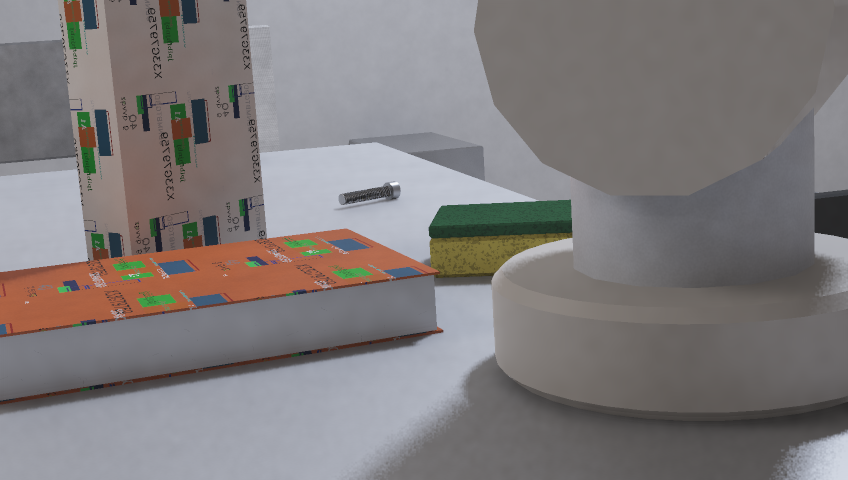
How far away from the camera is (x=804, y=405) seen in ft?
1.152

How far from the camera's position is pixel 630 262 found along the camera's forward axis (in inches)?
14.96

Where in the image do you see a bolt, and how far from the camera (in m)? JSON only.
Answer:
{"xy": [373, 194], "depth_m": 0.816}

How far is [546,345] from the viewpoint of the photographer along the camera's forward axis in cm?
37.3

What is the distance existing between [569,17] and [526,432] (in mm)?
125

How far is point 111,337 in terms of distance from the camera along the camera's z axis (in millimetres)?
427

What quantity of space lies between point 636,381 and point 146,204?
0.941ft

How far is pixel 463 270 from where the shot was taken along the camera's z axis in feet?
1.862

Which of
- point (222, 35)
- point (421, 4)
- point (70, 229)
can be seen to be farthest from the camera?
point (421, 4)

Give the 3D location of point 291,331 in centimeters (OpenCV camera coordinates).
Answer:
(-5.0, 3.5, 45.1)

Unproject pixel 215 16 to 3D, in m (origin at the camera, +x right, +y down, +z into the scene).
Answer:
(-0.103, -0.110, 0.584)

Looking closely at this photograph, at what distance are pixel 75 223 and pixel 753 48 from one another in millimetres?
584

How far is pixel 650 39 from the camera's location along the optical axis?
13.59 inches

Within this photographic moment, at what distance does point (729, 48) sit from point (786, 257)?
0.257ft

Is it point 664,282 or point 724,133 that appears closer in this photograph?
point 724,133

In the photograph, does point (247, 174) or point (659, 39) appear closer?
point (659, 39)

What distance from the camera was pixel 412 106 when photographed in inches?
174.16

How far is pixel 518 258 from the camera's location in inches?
17.07
